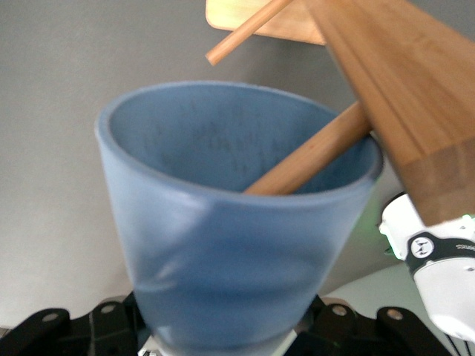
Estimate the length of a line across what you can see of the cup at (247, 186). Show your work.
True span ≈ 11.6 cm
Opposite edges: (224, 83), (281, 333)
Span in the image = √((281 − 224)² + (333 − 83)²) = 256 px
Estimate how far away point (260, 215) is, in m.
0.074
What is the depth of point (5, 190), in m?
0.616
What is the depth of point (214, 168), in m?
0.152
